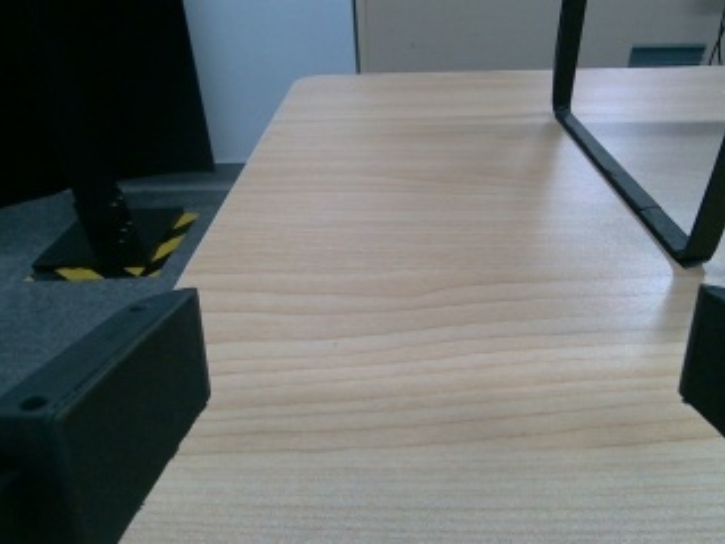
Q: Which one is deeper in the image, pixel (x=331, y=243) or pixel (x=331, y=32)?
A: pixel (x=331, y=32)
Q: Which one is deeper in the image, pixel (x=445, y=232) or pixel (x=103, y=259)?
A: pixel (x=103, y=259)
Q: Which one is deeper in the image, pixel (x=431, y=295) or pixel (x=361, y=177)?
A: pixel (x=361, y=177)
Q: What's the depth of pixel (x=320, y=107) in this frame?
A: about 0.270 metres
